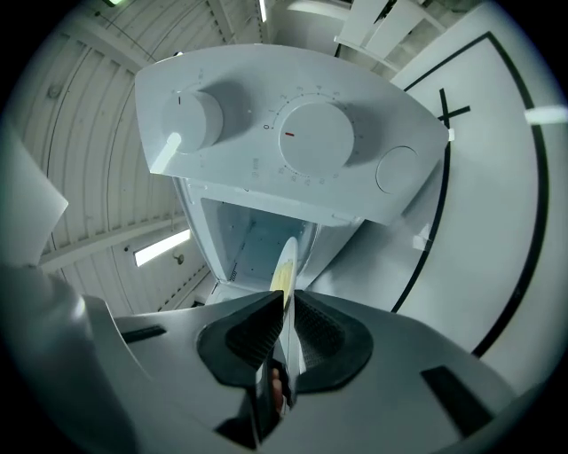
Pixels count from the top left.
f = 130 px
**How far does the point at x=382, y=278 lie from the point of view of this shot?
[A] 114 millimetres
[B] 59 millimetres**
A

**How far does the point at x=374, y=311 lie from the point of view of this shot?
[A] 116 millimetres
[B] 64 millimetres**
B

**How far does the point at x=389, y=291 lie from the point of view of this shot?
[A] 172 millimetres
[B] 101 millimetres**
B

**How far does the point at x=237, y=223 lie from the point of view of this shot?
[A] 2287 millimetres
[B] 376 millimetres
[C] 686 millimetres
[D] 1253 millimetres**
B

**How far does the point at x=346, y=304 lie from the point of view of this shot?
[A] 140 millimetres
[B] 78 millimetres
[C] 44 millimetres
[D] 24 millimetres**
B

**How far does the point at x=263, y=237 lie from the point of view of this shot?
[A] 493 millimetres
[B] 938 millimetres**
A

